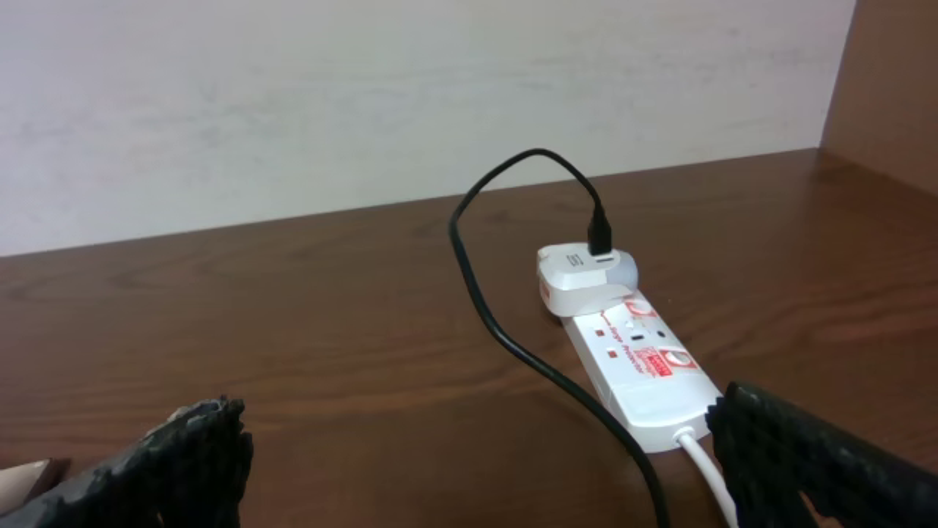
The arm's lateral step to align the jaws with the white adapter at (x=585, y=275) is 8.5 centimetres right.
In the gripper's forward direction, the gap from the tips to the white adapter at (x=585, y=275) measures 23.3 centimetres.
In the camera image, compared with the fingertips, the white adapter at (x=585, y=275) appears higher.
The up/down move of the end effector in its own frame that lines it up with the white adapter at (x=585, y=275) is 7.8 centimetres down.
